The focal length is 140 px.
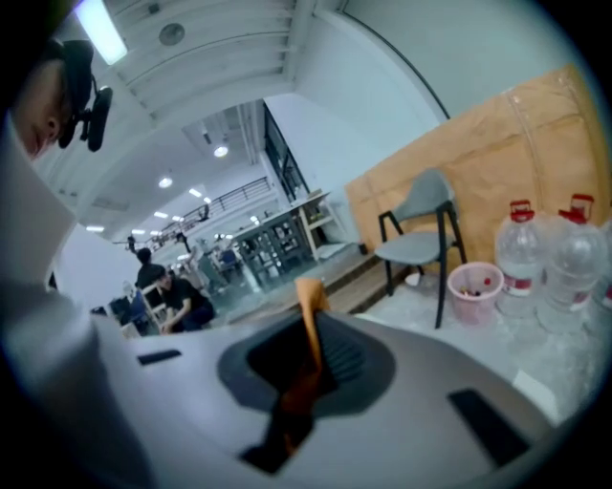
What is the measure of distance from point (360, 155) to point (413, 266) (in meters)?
1.148

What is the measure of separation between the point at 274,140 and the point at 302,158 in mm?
3314

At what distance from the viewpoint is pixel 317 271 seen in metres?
1.568

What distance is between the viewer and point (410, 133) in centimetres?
72.5

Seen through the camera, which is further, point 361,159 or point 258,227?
point 258,227

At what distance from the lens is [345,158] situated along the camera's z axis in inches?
56.97

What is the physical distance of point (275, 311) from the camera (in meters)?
1.189

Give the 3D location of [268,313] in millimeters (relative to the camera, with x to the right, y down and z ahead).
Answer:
(-381, 672, 1214)

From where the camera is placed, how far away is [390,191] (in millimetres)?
1065

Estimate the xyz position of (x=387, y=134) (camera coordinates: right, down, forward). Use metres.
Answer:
(0.601, -0.823, 0.882)

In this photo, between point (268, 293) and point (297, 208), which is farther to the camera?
point (297, 208)

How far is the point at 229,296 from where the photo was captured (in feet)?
6.479

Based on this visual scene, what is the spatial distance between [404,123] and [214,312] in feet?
8.500

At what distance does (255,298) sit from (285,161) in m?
4.065

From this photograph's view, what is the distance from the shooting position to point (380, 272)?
3.942 feet

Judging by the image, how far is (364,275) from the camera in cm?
129.5

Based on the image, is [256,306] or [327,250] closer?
[256,306]

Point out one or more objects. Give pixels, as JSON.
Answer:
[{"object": "pink bin", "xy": [473, 286]}]
